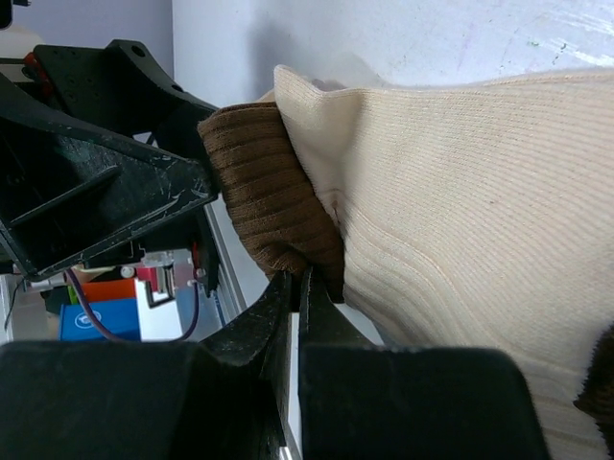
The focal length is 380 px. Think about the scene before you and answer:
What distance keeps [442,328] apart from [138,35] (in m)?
0.64

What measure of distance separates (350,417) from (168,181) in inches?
4.75

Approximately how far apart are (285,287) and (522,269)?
0.215 feet

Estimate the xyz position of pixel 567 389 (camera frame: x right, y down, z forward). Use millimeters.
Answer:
(51, 32, 75)

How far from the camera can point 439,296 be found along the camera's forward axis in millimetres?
102

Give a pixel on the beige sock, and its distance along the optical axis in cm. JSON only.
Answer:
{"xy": [460, 191], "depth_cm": 9.4}

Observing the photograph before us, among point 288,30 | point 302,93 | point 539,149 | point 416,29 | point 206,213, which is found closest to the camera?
point 539,149

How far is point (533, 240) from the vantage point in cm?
7.7

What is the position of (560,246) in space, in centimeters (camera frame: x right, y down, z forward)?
(4.8, 0.4, 7.3)

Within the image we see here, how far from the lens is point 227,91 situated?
0.29 meters

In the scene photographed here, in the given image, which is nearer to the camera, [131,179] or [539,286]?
[539,286]

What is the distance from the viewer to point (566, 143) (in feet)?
0.23

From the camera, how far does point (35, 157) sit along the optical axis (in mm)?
147

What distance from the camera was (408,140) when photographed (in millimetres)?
108

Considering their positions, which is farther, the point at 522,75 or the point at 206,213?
the point at 206,213

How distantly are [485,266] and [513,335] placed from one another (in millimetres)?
16

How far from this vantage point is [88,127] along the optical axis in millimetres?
136

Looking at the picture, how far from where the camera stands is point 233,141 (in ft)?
0.46
